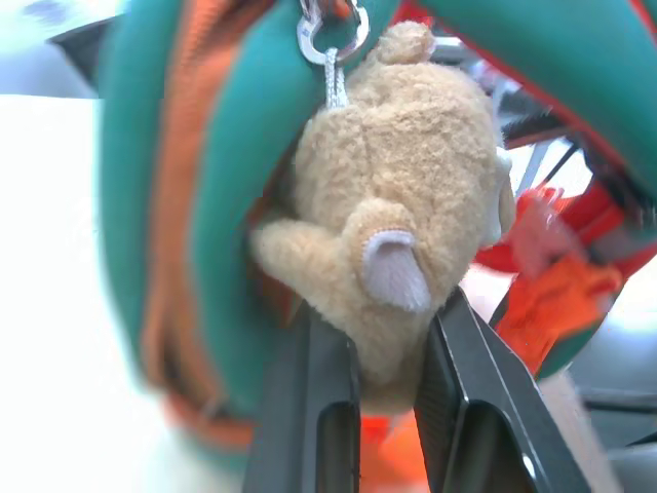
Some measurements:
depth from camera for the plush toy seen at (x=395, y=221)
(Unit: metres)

0.07

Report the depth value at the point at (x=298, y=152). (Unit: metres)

0.08

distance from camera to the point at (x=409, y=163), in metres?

0.07

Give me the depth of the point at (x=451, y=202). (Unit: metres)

0.07

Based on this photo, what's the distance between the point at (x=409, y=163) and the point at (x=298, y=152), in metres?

0.02

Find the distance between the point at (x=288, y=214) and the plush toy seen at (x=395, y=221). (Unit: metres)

0.02

